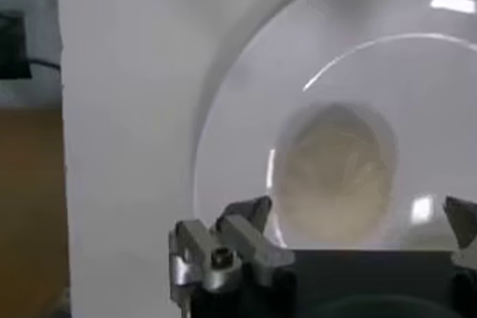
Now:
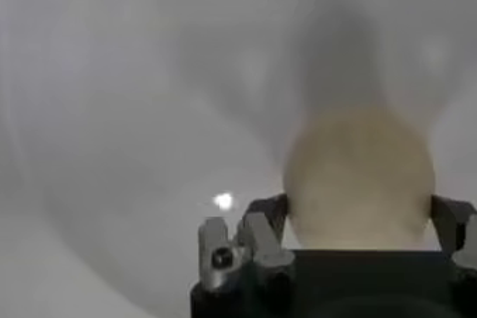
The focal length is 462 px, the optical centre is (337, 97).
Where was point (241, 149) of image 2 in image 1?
[363, 244]
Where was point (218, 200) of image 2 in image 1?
hidden
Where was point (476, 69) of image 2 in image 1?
out of view
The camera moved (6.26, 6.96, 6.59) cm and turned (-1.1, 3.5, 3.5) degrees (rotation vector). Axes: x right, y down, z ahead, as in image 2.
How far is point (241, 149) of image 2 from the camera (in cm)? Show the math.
In image 1: (363, 244)
Lens distortion: small
Corrected for the turn = (363, 244) rotated by (1.1, -3.5, -3.5) degrees = (343, 233)
Disparity in x = 343 - 241 = 102 px
Pixels from centre = 343 - 337 = 6 px
Depth = (focal length * move right - pixels from centre * move ahead) / disparity = (462 * 6.26 - 6 * 6.59) / 102 = (2892.12 - 39.54) / 102 = 2852.58 / 102 = 28.0 cm
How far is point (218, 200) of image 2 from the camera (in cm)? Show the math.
In image 1: hidden, so can't triangulate
Depth by eye ≈ 27.4 cm
